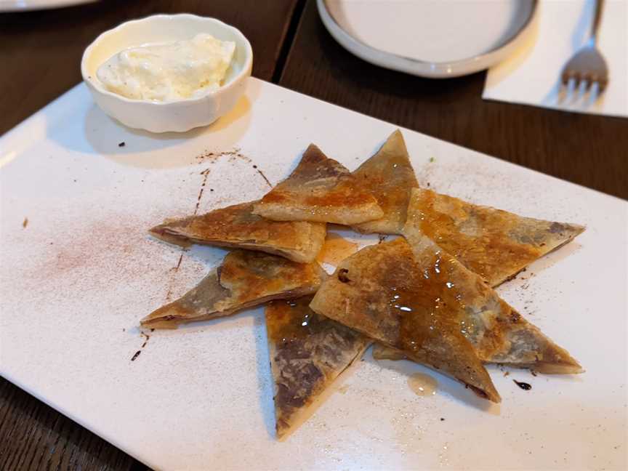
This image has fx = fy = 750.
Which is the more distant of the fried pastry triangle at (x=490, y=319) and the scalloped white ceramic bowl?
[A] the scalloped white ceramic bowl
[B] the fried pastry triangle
[A] the scalloped white ceramic bowl
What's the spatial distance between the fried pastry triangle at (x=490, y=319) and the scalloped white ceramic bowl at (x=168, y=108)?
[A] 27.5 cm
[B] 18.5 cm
[B] 18.5 cm
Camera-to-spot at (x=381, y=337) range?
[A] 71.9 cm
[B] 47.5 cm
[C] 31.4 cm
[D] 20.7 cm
[C] 31.4 cm
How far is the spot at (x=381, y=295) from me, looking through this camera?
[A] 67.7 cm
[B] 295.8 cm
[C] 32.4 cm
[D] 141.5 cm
[C] 32.4 cm
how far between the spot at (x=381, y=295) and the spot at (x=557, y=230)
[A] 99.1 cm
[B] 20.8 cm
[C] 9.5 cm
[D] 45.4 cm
[C] 9.5 cm
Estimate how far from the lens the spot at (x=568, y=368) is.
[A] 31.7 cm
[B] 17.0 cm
[A] 31.7 cm
